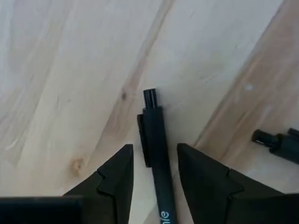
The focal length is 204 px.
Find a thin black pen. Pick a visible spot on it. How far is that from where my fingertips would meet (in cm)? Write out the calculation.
Where the fingertips would meet: at (154, 151), depth ≈ 11.0 cm
Thin black pen: at (155, 164), depth ≈ 11.0 cm
Ahead = object depth − fingertip depth = 11.0 − 11.0 = 0.0 cm
Right of the fingertips ≈ 0.1 cm
Down from the fingertips ≈ 0.8 cm
Total distance = √(ahead² + right² + down²) = √(0.0² + 0.1² + 0.8²) = 0.8 cm
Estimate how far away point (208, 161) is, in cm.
8.1
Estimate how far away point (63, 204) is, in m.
0.035
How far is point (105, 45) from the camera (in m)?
0.111
